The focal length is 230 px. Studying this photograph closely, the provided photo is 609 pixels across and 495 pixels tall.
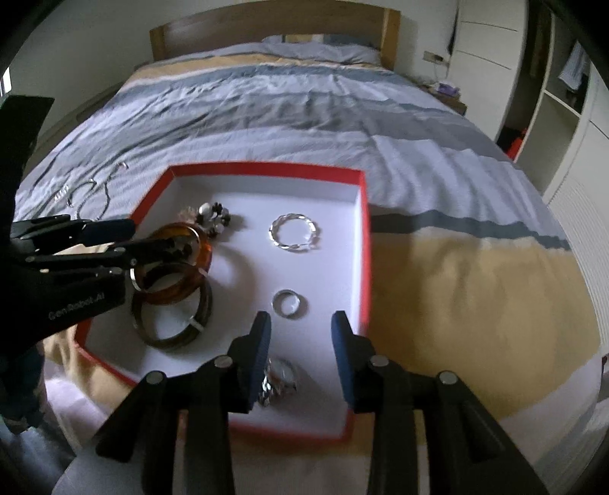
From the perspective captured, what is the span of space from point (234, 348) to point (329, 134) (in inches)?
12.33

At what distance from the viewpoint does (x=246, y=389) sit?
0.066m

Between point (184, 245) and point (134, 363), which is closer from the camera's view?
point (134, 363)

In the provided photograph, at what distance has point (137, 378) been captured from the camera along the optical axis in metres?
0.125

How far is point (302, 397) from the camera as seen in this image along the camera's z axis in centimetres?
12.7

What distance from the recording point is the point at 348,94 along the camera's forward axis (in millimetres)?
472

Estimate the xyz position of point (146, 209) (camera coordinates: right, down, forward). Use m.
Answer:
(-0.152, -0.046, 0.191)

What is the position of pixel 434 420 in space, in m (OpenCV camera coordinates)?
(0.042, 0.051, 0.050)

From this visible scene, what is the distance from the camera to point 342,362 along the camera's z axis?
3.39 inches

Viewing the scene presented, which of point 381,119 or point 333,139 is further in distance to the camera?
point 381,119

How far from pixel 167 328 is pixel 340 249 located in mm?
152

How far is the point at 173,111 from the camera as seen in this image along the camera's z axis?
44.0cm

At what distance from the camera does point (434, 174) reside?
0.249 metres

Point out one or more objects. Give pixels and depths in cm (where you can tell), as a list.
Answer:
- beaded bracelet (214, 213)
- twisted silver bracelet (293, 232)
- silver ring (289, 302)
- metal watch (277, 380): 12.3 cm
- wooden headboard (266, 27)

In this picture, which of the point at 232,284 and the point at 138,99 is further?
the point at 138,99

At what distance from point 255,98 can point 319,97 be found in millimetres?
150

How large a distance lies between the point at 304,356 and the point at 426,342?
85 mm

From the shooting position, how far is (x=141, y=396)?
5.2cm
